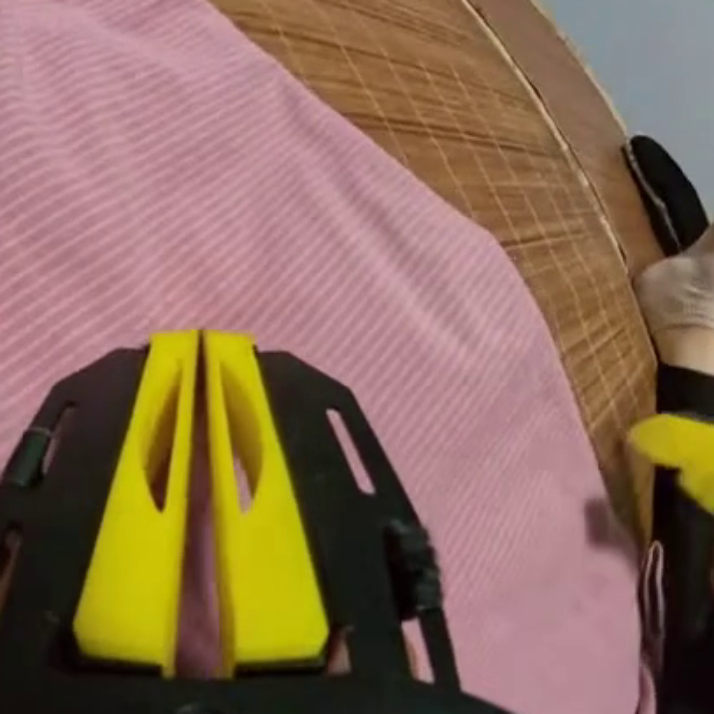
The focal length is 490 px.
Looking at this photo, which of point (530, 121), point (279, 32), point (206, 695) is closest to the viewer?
point (206, 695)

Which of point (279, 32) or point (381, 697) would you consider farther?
point (279, 32)

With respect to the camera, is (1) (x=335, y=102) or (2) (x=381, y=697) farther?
(1) (x=335, y=102)

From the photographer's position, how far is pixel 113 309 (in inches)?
5.76

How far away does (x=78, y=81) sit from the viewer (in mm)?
157

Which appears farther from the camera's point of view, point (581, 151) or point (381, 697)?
point (581, 151)

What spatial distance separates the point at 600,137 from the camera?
0.85m

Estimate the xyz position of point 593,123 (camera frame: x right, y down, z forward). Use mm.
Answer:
(475, -422, 861)

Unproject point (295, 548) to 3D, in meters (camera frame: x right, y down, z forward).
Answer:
(-0.008, 0.030, 0.075)

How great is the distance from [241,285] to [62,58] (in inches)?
4.84

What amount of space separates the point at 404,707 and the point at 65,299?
143 millimetres

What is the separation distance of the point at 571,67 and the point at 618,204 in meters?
0.49

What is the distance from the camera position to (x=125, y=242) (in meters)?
0.15

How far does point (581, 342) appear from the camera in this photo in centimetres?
43.8

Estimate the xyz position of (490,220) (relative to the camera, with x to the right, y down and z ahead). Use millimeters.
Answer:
(109, -105, 388)

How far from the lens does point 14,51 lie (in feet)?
0.46

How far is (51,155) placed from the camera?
140 millimetres

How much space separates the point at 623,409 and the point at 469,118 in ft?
1.02

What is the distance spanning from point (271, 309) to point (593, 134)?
86.2 centimetres

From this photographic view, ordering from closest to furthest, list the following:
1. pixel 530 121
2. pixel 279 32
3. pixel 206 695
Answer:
pixel 206 695 < pixel 279 32 < pixel 530 121

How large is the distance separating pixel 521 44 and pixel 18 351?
0.89 metres

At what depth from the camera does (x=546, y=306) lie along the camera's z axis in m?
0.41

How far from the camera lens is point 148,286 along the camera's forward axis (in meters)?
0.16
